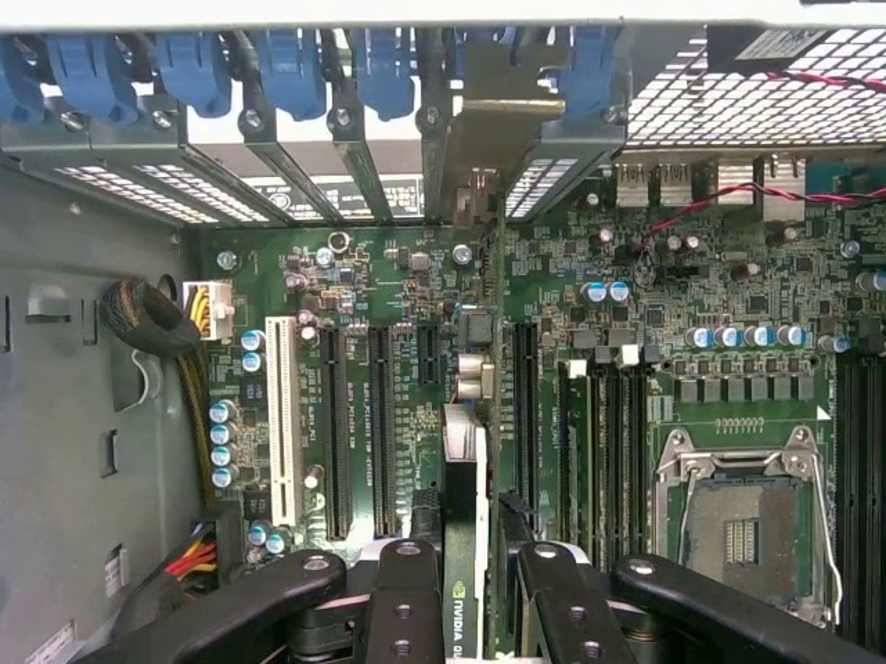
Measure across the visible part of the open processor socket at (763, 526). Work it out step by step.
True size: about 7.8 cm
Edge pixels: (655, 528), (827, 526)
Apparent size = sqrt((827 - 655)^2 + (528 - 526)^2) = 172 px
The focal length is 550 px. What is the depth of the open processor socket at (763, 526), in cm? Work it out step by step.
Distance from the camera = focal length * true size / apparent size = 550 * 7.8 / 172 = 24.9 cm
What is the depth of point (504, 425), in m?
0.24
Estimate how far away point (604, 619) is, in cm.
8.1
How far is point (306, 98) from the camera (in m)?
0.12
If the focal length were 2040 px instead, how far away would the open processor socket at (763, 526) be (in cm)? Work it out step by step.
Distance from the camera = focal length * true size / apparent size = 2040 * 7.8 / 172 = 92.5 cm
